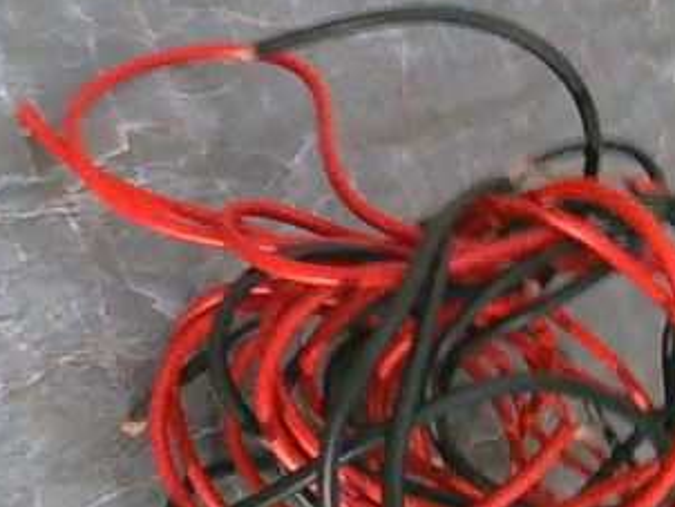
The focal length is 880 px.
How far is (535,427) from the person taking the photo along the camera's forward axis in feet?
0.669

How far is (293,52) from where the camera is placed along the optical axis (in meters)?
0.214

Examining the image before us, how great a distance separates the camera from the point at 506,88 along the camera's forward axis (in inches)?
10.08

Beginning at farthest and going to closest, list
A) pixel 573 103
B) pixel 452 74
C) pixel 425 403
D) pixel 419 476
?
pixel 573 103, pixel 452 74, pixel 419 476, pixel 425 403

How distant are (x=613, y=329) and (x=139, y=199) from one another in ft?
0.496

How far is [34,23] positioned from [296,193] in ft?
0.219

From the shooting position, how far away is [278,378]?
14.7 centimetres

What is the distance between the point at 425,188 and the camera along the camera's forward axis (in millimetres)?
228

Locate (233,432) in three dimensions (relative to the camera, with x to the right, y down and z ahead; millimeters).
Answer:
(-20, 34, 165)

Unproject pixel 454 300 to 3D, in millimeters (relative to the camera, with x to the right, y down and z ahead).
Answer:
(20, 8, 149)

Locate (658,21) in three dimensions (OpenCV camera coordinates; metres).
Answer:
(0.109, -0.079, 0.310)

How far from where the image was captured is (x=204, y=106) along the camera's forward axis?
195 mm

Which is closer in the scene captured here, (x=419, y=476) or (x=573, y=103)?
(x=419, y=476)

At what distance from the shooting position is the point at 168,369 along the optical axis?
0.166 meters

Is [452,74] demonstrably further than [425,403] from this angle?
Yes

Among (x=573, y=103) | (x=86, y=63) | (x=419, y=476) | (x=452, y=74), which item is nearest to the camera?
(x=419, y=476)

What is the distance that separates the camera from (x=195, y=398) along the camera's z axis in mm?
175

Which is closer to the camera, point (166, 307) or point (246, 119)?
point (166, 307)

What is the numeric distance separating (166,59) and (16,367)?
0.244 feet

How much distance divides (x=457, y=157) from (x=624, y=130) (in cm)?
7.5

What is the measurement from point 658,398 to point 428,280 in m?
0.146

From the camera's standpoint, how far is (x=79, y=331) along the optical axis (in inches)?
6.50

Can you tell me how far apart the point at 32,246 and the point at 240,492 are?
64 millimetres
